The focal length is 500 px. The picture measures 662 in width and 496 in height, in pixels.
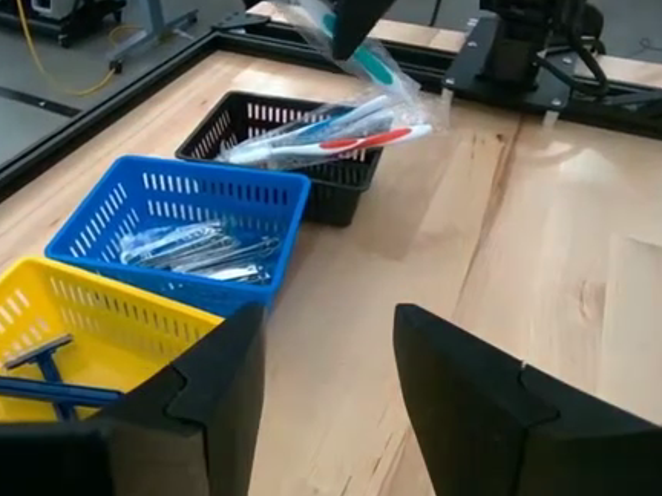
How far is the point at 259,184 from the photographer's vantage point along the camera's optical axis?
0.37 metres

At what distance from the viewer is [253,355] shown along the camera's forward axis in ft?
0.28

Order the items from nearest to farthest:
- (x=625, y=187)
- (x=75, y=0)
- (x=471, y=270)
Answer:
1. (x=471, y=270)
2. (x=625, y=187)
3. (x=75, y=0)

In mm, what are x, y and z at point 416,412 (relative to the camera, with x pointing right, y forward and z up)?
(16, 94, -31)

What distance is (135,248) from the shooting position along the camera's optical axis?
1.191ft

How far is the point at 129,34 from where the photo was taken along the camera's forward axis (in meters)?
2.81

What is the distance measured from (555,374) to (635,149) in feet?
0.97

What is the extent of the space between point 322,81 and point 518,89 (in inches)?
8.49

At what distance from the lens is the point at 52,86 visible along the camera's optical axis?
2354 millimetres

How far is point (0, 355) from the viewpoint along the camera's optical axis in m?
0.28

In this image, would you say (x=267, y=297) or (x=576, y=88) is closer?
(x=267, y=297)

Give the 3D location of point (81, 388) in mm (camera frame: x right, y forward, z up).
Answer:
(-142, 271, -80)

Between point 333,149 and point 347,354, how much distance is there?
161 millimetres

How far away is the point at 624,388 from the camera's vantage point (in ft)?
1.03

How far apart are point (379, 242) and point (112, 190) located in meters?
0.21

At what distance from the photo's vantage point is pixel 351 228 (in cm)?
40.7

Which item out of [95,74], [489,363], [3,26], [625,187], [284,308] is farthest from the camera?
[3,26]

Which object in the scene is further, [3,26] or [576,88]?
[3,26]

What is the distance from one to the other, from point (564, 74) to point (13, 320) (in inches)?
21.51

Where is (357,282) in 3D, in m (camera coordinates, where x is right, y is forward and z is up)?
(0.019, 0.366, -0.025)

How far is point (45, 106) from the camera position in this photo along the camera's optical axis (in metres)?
2.21

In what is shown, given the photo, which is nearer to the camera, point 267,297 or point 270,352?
point 267,297
